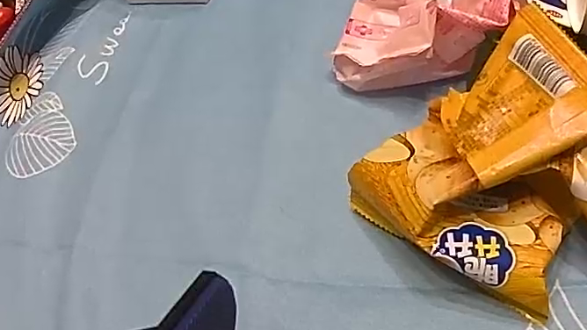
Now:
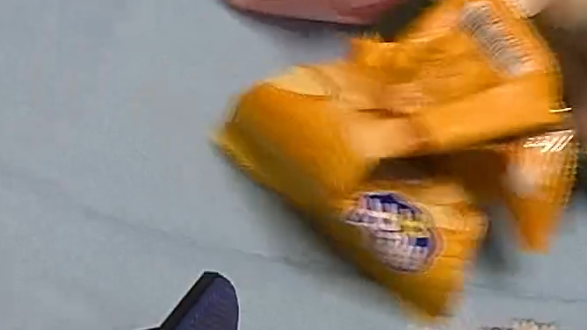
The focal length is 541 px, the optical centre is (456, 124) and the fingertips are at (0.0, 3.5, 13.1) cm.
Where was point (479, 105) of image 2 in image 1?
[523, 135]
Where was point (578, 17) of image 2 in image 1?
out of view
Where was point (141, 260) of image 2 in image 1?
[310, 306]
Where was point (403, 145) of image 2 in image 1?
[455, 189]
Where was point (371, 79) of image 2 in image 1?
[445, 132]
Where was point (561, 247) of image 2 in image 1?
out of view
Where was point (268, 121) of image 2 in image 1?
[368, 188]
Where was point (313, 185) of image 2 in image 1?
[407, 232]
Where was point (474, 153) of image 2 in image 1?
[535, 175]
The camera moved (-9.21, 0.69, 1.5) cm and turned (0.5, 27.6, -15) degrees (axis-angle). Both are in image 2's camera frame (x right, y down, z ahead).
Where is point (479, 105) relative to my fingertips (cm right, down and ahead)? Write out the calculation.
Same point in image 1: (523, 135)
Lens distortion: small
With the camera's turn undone = (523, 135) rotated by (-0.5, -27.6, 15) degrees = (250, 123)
Disparity in x = 250 - 479 = -229 px
Pixels from centre = 250 - 456 = -206 px
Depth = (focal length × move right - pixels from centre × move ahead) / disparity = (541 × (-9.21) - (-206) × 1.5) / (-229) = (-4982.61 - (-309)) / (-229) = -4673.61 / (-229) = 20.4 cm
Right of the camera = (x - centre x) × depth / focal length = (479 - 456) × 20.4 / 541 = 0.9 cm
Down from the camera = (y - centre y) × depth / focal length = (105 - 124) × 20.4 / 541 = -0.7 cm
Offset = (right, down, depth) - fingertips = (0.9, -0.7, 20.4) - (0.0, 3.5, 13.1) = (0.9, -4.2, 7.3) cm
Would closing now pinch that exact spot? no
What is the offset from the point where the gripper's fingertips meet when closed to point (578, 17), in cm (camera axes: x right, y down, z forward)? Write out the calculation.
Same point in image 1: out of view, so can't triangulate
Depth ≈ 23.8 cm
Right of the camera ≈ 5.5 cm
Down from the camera ≈ -4.8 cm
Offset = (right, down, depth) - fingertips = (5.5, -4.8, 23.8) - (0.0, 3.5, 13.1) = (5.5, -8.3, 10.7) cm
Would closing now pinch that exact spot? no
